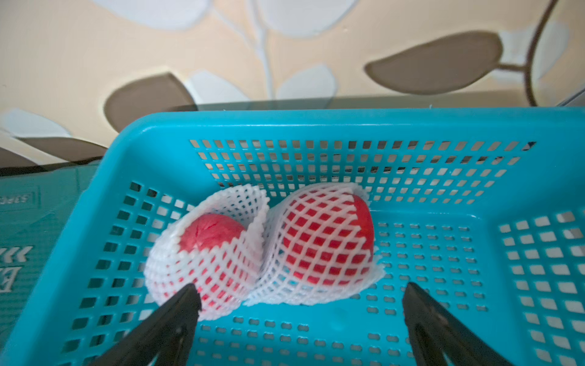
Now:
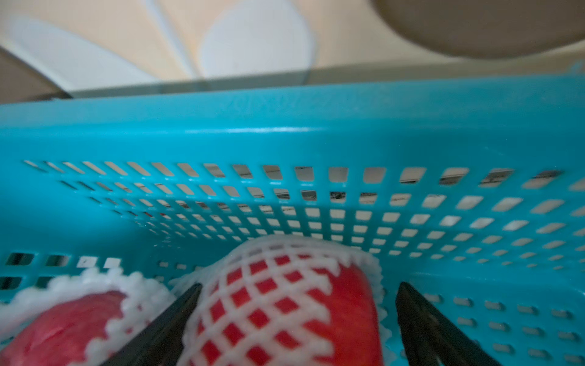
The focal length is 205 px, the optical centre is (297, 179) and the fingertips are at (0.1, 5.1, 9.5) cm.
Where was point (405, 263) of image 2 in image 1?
[383, 205]
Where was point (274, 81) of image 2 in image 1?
[312, 102]
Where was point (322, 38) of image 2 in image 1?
[340, 84]
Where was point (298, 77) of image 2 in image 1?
[325, 100]
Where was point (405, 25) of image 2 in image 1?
[380, 79]
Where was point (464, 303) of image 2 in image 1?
[415, 227]
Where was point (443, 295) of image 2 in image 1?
[403, 223]
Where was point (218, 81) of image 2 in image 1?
[282, 101]
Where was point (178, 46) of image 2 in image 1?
[269, 85]
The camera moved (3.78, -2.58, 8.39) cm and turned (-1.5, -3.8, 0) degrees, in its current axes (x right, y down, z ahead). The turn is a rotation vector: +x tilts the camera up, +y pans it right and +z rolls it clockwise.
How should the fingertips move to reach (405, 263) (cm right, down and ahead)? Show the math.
Match in image 1: (383, 205)
Lens distortion: small
Without the rotation = (383, 205) rotated by (1.5, 3.8, 0) degrees = (399, 200)
Parallax in y = 200 - 263 = -63 px
Pixels from centre = 200 - 179 = 21 px
Depth = (focal length × move down - pixels from centre × move ahead) / parallax = (205 × (-2.58) - 21 × 8.39) / (-63) = (-528.9 - 176.19) / (-63) = -705.09 / (-63) = 11.2 cm
Right of the camera ≈ 5.9 cm
Down from the camera ≈ 4.3 cm
From the fingertips = (right, down, depth) - fingertips = (5.9, 4.3, 11.2) - (0.1, 5.1, 9.5) = (5.8, -0.8, 1.7) cm
If I closed now, would that point be between the fingertips? no
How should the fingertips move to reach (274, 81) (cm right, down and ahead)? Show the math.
Match in image 1: (312, 102)
Lens distortion: small
Without the rotation = (312, 102) rotated by (1.5, 3.8, 0) degrees = (326, 95)
Parallax in x = 326 - 274 = 52 px
Pixels from centre = 326 - 297 = 29 px
Depth = (focal length × move right - pixels from centre × move ahead) / parallax = (205 × 3.78 - 29 × 8.39) / 52 = (774.9 - 243.31) / 52 = 531.59 / 52 = 10.2 cm
Right of the camera ≈ -1.1 cm
Down from the camera ≈ -4.6 cm
From the fingertips = (right, down, depth) - fingertips = (-1.1, -4.6, 10.2) - (0.1, 5.1, 9.5) = (-1.2, -9.7, 0.7) cm
If I closed now, would that point be between the fingertips? no
